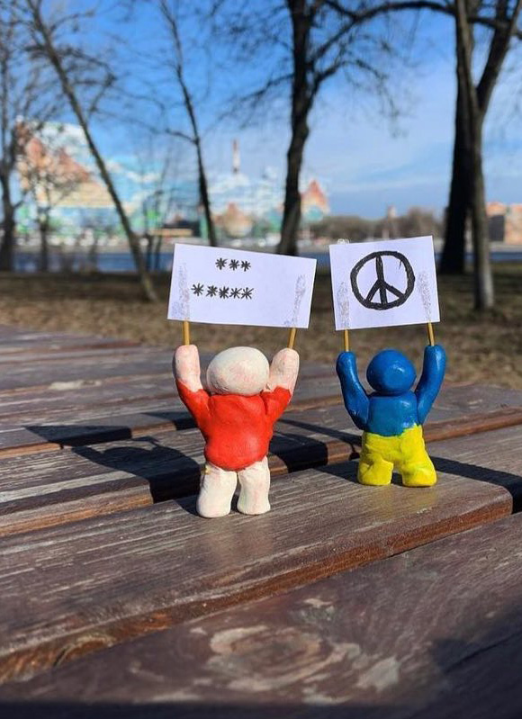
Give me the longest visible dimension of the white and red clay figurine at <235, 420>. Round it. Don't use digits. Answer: six centimetres
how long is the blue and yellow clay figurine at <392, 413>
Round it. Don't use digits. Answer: five centimetres
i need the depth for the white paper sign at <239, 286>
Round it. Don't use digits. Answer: forty-three centimetres
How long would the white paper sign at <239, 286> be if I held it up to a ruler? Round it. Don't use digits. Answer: six centimetres
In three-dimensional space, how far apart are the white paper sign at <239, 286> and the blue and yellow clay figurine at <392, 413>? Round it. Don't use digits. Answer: eight centimetres
